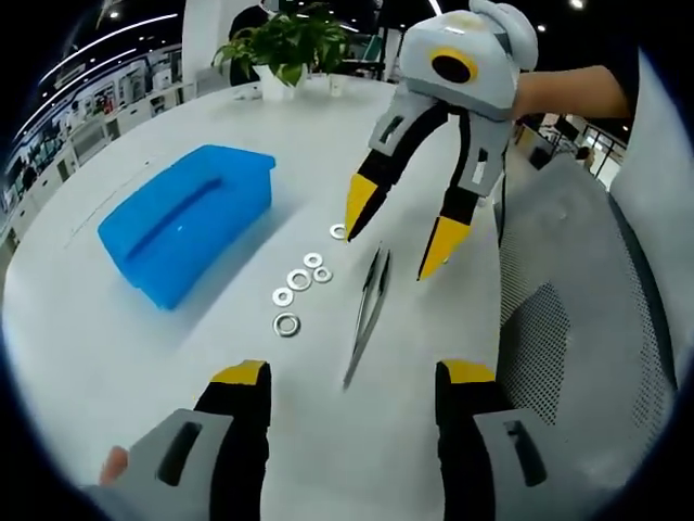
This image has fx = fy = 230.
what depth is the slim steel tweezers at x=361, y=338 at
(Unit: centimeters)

Roughly 15.2 centimeters.

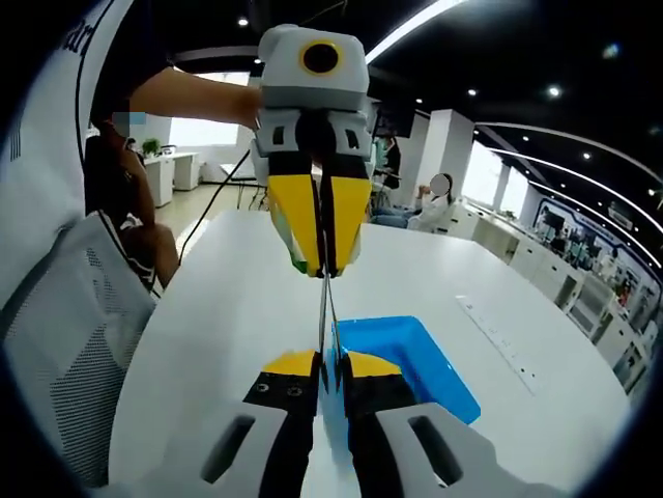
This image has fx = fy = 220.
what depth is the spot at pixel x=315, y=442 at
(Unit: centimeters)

Roughly 15.0 centimeters.

